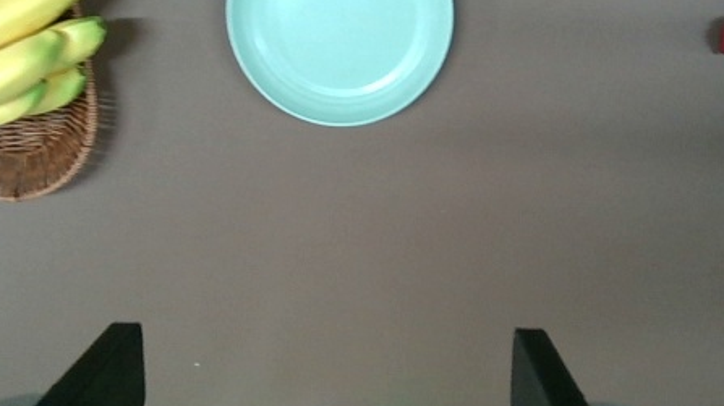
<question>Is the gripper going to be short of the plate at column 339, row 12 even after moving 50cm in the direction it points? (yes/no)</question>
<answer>No.</answer>
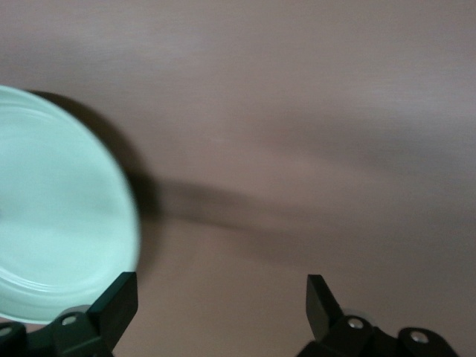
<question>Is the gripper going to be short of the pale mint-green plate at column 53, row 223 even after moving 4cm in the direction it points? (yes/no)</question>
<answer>Yes.</answer>
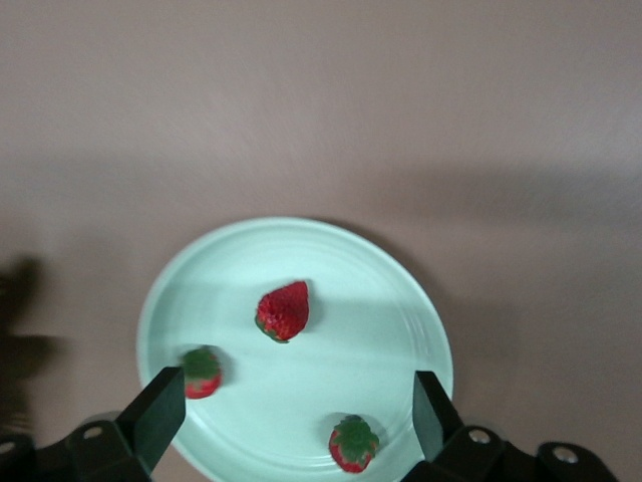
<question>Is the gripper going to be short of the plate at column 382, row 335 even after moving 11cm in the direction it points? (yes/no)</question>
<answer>No.</answer>
